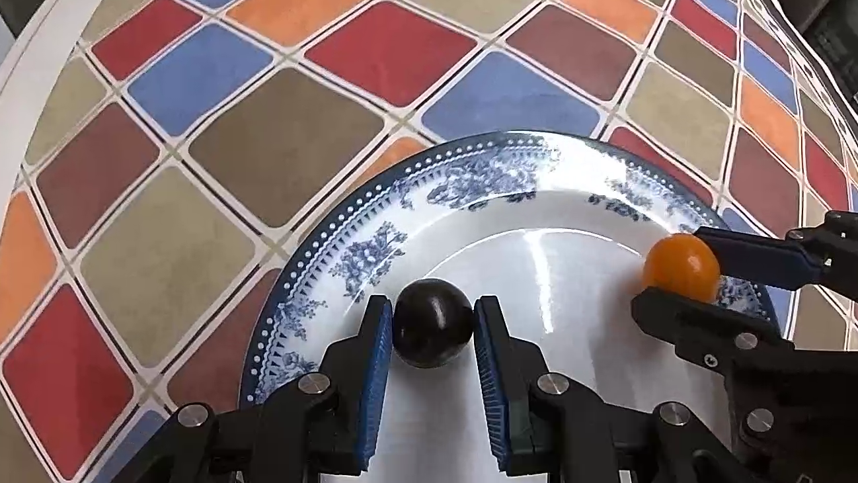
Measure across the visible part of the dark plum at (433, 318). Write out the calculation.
True size ≈ 2.7 cm
Opposite edges: (433, 278), (433, 367)
Apparent size = 367 − 278 = 89 px
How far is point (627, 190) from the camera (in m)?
0.16
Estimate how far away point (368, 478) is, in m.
0.11
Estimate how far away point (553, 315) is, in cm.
13.8
